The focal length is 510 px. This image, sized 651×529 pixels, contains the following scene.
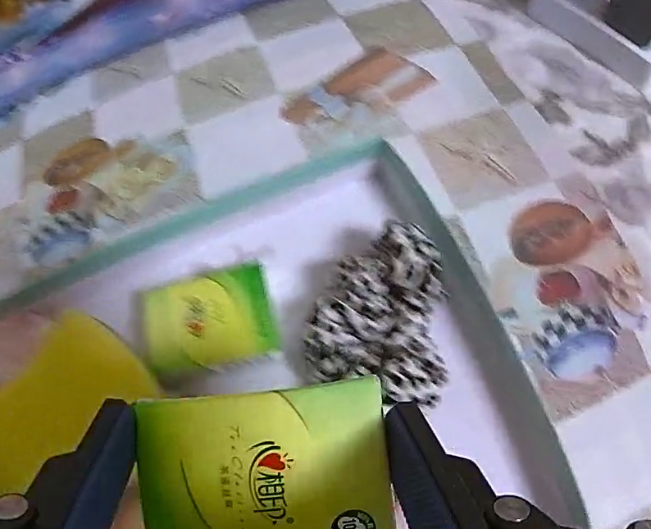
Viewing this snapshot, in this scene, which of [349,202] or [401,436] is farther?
[349,202]

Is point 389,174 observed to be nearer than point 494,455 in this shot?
No

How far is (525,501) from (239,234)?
0.730 ft

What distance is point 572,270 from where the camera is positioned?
9.92 inches

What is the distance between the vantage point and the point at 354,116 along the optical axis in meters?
0.309

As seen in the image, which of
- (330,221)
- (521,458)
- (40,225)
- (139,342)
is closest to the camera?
(521,458)

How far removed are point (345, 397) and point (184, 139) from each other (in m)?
0.248

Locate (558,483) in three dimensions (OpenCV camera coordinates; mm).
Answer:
(107, 95, 192)

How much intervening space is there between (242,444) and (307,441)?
1.5cm

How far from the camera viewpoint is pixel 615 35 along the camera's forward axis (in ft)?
0.963

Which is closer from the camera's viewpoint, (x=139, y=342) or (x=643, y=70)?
(x=139, y=342)

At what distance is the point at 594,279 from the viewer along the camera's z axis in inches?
9.79

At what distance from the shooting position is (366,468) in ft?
0.370

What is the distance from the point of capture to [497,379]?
0.726 ft

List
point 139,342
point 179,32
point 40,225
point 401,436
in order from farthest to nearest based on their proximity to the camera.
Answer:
point 179,32
point 40,225
point 139,342
point 401,436

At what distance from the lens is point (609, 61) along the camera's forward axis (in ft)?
1.017

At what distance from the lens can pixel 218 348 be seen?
0.738 feet

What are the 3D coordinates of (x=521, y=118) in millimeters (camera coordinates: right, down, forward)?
(129, -93, 298)

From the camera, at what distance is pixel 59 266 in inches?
11.15

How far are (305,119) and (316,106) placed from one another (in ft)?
0.043

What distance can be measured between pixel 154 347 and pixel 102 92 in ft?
0.765

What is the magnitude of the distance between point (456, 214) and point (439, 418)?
112 millimetres

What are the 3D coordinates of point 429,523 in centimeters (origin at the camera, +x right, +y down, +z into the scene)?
(2.1, 4.9, 8.7)
